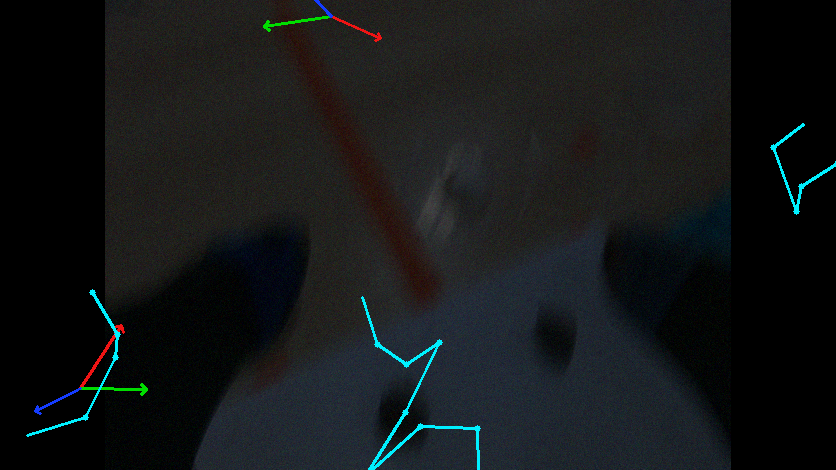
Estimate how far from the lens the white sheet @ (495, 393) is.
0.217 m
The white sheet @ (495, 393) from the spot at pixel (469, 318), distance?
0.045 m
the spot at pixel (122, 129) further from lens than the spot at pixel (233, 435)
Yes
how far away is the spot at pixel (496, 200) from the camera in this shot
0.276 m
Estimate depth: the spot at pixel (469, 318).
0.236 m
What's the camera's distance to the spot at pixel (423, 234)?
0.262 m
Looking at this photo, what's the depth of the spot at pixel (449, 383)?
0.219 m
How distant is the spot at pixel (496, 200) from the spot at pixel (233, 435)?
0.217 m
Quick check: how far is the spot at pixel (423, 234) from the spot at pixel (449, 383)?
0.097 m
